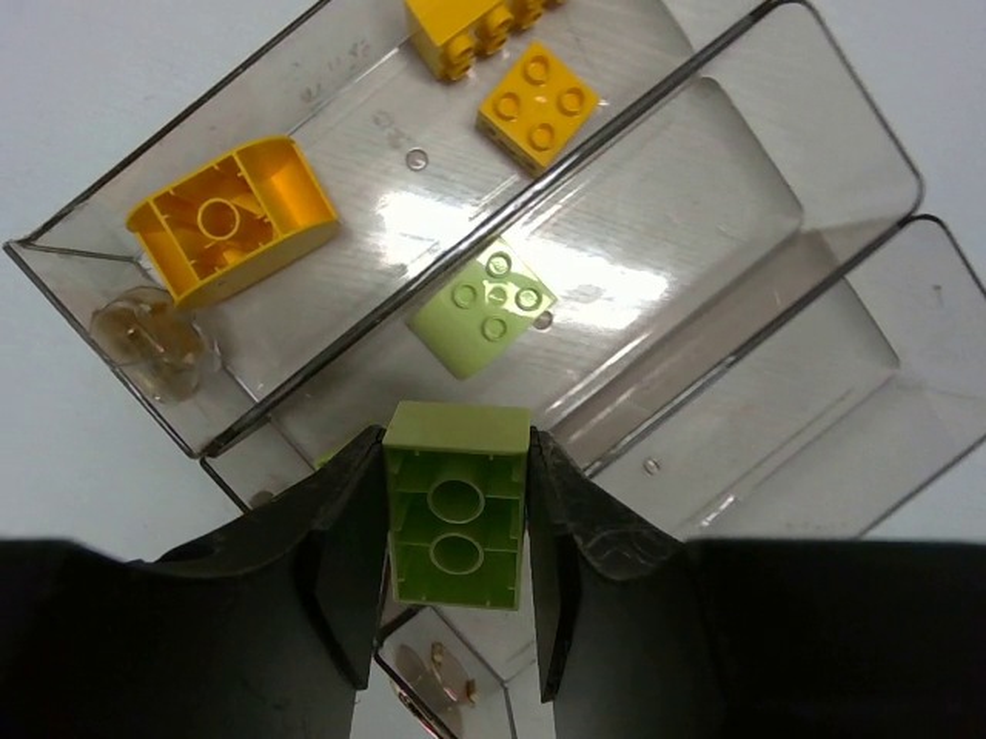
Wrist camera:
**I'm curious how wide the orange-yellow face brick seen at (543, 103) is. (in millimetres) Roughly is fine. Write numbers in words.**
Thirty-one millimetres.

**Of the lime green lego seen at (456, 458) and the orange-yellow face brick seen at (543, 103), which has the smaller depth?**
The lime green lego.

**Taking depth into account, what's the distance between the orange-yellow face brick seen at (543, 103) and the lime green lego seen at (456, 458) in millimetres? Roughly is fine. Write numbers in words.**
One hundred forty millimetres.

